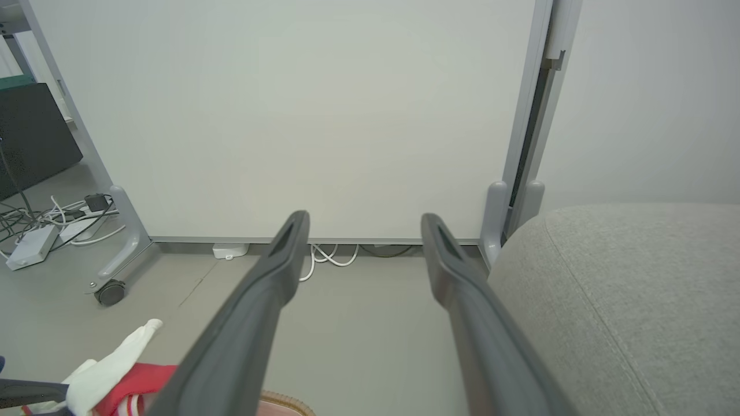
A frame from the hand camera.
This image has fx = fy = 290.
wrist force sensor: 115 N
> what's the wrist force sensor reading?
The wrist force sensor reads 115 N.
> What distance separates the point at x=644, y=234 from the camera? Measure in inches. Just the number.
10.6
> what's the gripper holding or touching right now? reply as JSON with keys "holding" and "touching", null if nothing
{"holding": null, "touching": null}
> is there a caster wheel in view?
Yes, a black one at left.
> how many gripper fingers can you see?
Two fingers.
> Tell me the distance from the viewpoint to the seat near x=624, y=289. Measure in inches. Just the number.
8.9
> How much is the distance from the seat near x=624, y=289 to the wall panel near x=288, y=115? Measure in inches. Just the number.
23.0
